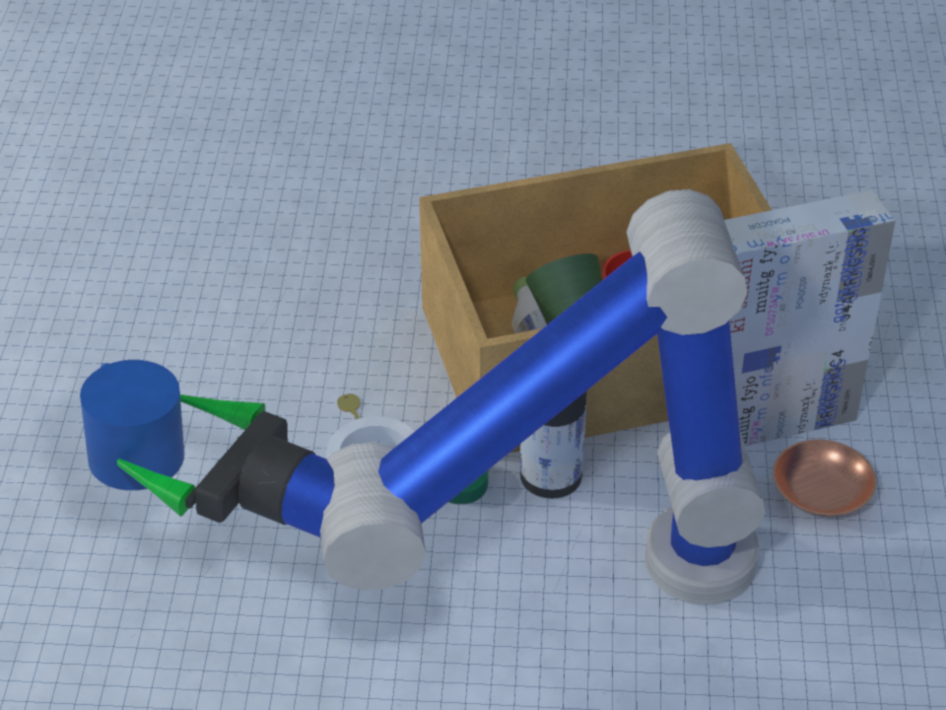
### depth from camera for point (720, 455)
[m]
About 1.83 m

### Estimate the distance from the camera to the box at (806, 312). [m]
About 2.00 m

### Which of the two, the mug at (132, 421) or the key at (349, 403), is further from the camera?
The key

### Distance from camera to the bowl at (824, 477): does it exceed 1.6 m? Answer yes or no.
Yes

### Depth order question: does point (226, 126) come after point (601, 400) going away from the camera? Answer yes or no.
Yes

